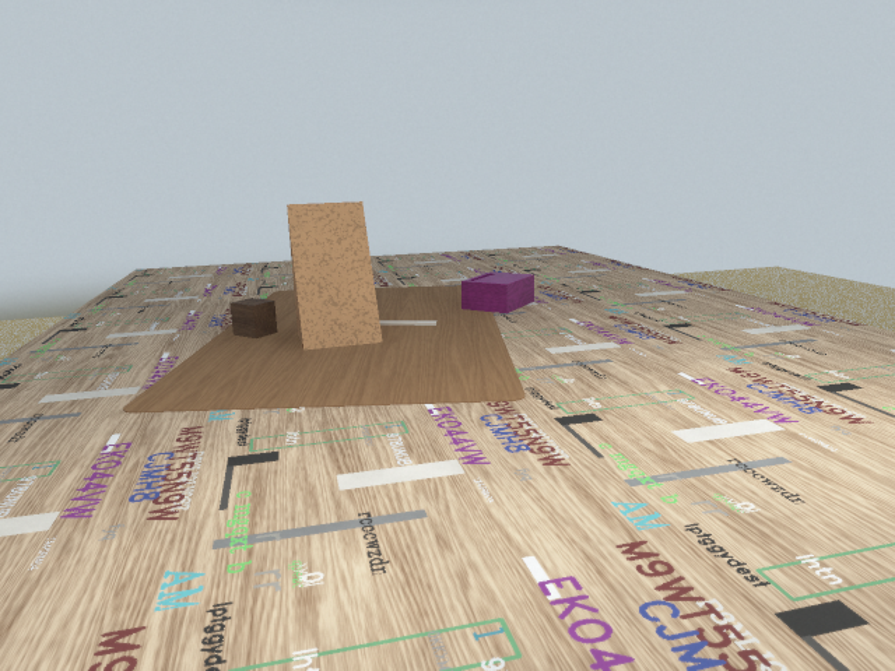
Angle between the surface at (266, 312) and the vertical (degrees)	0
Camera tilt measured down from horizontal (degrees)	14
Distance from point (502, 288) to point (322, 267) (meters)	0.288
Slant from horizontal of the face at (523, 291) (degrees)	90
